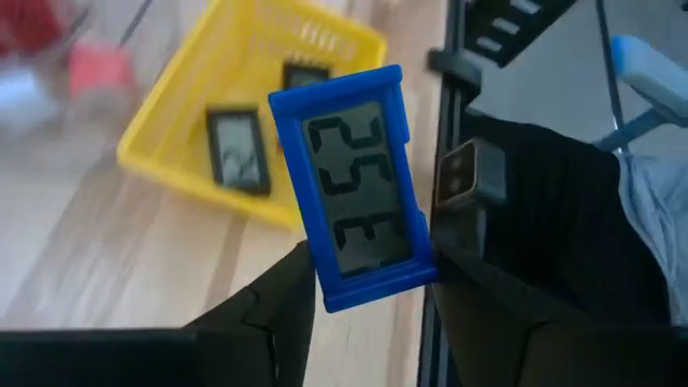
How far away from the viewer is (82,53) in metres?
0.200

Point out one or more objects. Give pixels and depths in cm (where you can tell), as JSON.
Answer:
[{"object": "blue clock", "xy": [360, 188], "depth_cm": 9.2}, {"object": "clear bin", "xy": [24, 99]}]

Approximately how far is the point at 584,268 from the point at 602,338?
1.305 ft

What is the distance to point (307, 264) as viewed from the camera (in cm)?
8.8

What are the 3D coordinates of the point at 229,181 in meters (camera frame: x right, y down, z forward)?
(-0.074, -0.010, 0.222)

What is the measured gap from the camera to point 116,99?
0.229m

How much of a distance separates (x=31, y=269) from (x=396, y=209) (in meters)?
0.206

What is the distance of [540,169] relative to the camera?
402mm

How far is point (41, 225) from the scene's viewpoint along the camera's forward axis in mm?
192

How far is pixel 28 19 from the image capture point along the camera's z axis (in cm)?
19.9

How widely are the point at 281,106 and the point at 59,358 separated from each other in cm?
6.6

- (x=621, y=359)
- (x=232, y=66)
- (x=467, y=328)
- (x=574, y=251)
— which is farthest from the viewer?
(x=574, y=251)

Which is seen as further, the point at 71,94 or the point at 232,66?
the point at 232,66

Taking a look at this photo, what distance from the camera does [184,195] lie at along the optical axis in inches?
8.78

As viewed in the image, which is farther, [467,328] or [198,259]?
[198,259]

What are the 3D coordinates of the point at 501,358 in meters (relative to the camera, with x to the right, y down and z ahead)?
(0.031, 0.032, 0.068)

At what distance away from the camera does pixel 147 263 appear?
20.3 cm
